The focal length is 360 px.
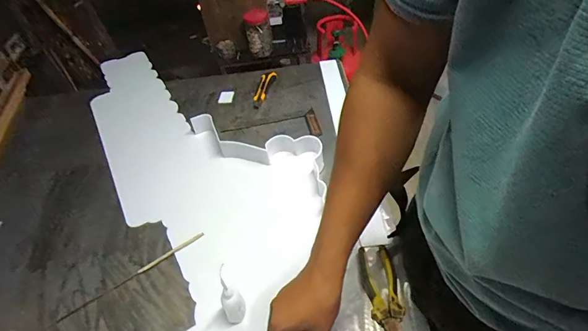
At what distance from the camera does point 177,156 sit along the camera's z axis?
2.884 ft

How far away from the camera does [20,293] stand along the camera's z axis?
677 mm

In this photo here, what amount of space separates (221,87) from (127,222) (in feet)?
1.750

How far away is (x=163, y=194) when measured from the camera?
0.825 metres

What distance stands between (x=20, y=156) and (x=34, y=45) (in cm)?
97.7

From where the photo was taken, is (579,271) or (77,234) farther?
(77,234)

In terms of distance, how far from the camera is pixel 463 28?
250 millimetres

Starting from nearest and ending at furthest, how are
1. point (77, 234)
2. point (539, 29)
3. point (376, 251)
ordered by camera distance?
point (539, 29), point (376, 251), point (77, 234)

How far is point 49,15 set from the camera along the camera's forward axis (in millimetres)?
1498

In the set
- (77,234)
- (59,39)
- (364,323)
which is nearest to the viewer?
(364,323)

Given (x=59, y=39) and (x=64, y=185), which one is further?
(x=59, y=39)

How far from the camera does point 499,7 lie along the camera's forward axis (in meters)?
0.220

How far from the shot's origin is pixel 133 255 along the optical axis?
27.58 inches

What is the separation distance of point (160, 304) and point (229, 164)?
0.355 metres

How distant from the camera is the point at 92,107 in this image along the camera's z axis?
3.552ft

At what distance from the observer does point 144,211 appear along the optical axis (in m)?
0.780

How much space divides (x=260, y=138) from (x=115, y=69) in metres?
0.605

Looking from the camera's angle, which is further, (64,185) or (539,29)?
(64,185)

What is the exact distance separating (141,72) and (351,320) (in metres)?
1.023

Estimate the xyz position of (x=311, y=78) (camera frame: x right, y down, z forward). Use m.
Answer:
(0.053, -0.269, 1.110)

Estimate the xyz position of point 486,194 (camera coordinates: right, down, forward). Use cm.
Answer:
(15.1, 2.3, 28.1)

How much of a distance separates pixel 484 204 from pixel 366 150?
0.494 ft

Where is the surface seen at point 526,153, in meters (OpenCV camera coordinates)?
(0.157, -0.008, 0.243)
